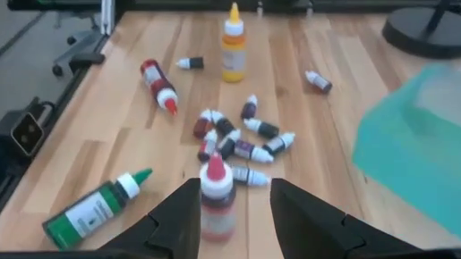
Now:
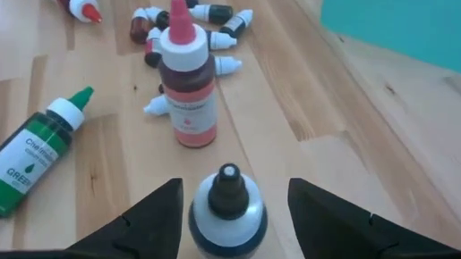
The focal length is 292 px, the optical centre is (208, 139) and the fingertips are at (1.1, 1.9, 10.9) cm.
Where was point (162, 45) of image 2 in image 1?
[200, 173]
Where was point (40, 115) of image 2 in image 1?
[111, 184]
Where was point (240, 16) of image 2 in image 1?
[282, 138]
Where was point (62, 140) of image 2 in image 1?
[119, 205]
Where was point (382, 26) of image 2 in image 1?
[400, 180]
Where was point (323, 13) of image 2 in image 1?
[353, 153]
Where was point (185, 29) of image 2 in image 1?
[219, 169]
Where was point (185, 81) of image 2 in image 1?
[211, 201]
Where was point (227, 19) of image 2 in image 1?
[272, 137]
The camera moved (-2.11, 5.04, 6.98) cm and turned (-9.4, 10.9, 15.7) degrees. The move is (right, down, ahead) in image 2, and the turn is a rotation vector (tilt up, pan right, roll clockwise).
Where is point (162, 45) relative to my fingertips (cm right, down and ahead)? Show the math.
Same point in image 1: (200, 173)
Lens distortion: small
With the camera's turn undone = (200, 173) rotated by (9.4, -10.9, -15.7) degrees = (147, 134)
Disparity in y = 134 - 45 = 89 px
Pixels from centre = 134 - 139 = -5 px
Depth = (focal length * move down - pixels from centre * move ahead) / disparity = (292 * 5.04 - (-5) * 6.98) / 89 = (1471.68 - (-34.9)) / 89 = 1506.58 / 89 = 16.9 cm
Right of the camera = (x - centre x) * depth / focal length = (162 - 208) * 16.9 / 292 = -2.7 cm
Down from the camera = (y - centre y) * depth / focal length = (45 - 139) * 16.9 / 292 = -5.4 cm
From the fingertips = (right, down, depth) - fingertips = (-2.7, -5.4, 16.9) - (1.1, 1.9, 10.9) = (-3.8, -7.3, 6.0) cm
If I closed now, would that point be between the fingertips? no
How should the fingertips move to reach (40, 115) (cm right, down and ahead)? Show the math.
Same point in image 1: (111, 184)
Lens distortion: small
With the camera's turn undone = (111, 184) rotated by (9.4, -10.9, -15.7) degrees = (58, 172)
Disparity in y = 172 - 115 = 57 px
Pixels from centre = 172 - 139 = 33 px
Depth = (focal length * move down - pixels from centre * move ahead) / disparity = (292 * 5.04 - 33 * 6.98) / 57 = (1471.68 - 230.34) / 57 = 1241.34 / 57 = 21.8 cm
Right of the camera = (x - centre x) * depth / focal length = (40 - 208) * 21.8 / 292 = -12.5 cm
Down from the camera = (y - centre y) * depth / focal length = (115 - 139) * 21.8 / 292 = -1.8 cm
From the fingertips = (right, down, depth) - fingertips = (-12.5, -1.8, 21.8) - (1.1, 1.9, 10.9) = (-13.6, -3.7, 10.9) cm
If I closed now, would that point be between the fingertips? no
